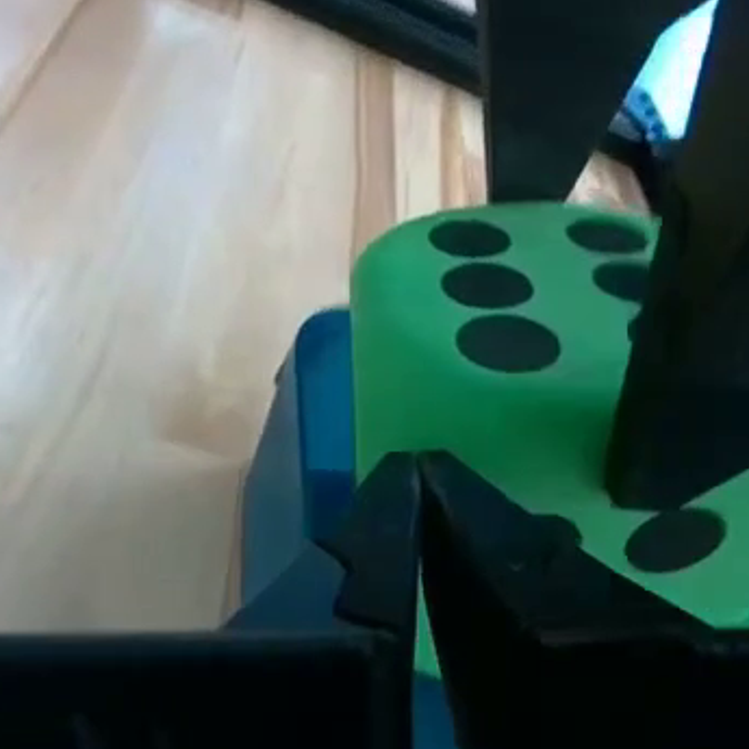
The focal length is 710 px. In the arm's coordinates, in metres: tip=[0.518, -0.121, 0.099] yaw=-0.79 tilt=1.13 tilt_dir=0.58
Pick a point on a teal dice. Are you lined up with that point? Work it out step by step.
Teal dice: at (500, 287)
Where the gripper would land if it went straight down: (431, 488)
Error right in the picture ≈ 0.011 m
Error up in the picture ≈ 0.040 m
Picture right, in the arm's axes = (cos(yaw), sin(yaw)) = (cos(-0.79), sin(-0.79)) = (0.704, -0.710)
Picture up, in the arm's axes = (-sin(yaw), cos(yaw)) = (0.710, 0.704)
Move = error right * picture right + error up * picture up = 0.011 * (0.704, -0.710) + 0.040 * (0.710, 0.704) = (0.036, 0.020) m
Target = tip + move = (0.518, -0.121) + (0.036, 0.020) = (0.554, -0.101) m
Length of the move = sqrt(0.036^2 + 0.020^2) = 0.041 m
Lined up (within 0.02 m)? 0.041 >= 0.02, so no
